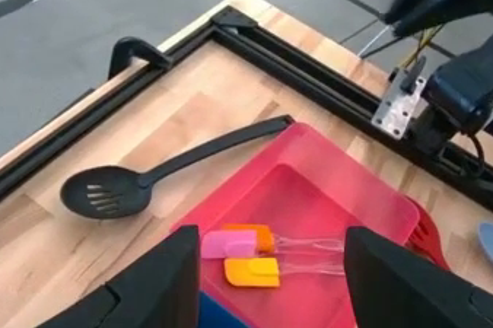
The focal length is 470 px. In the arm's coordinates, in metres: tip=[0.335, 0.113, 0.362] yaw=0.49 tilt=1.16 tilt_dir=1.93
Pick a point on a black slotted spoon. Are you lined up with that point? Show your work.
Black slotted spoon: at (105, 193)
Spot straight below the gripper: below the image
Error right in the image ≈ -0.057 m
Error up in the image ≈ 0.273 m
Image right, in the arm's axes = (cos(yaw), sin(yaw)) = (cos(0.49), sin(0.49)) = (0.882, 0.471)
Image up, in the arm's axes = (-sin(yaw), cos(yaw)) = (-0.471, 0.882)
Move = error right * image right + error up * image up = -0.057 * (0.882, 0.471) + 0.273 * (-0.471, 0.882) = (-0.179, 0.214) m
Goal = tip + move = (0.335, 0.113) + (-0.179, 0.214) = (0.156, 0.327) m
Length of the move = sqrt((-0.179)^2 + 0.214^2) = 0.279 m
Lined up (within 0.02 m)? 0.279 >= 0.02, so no
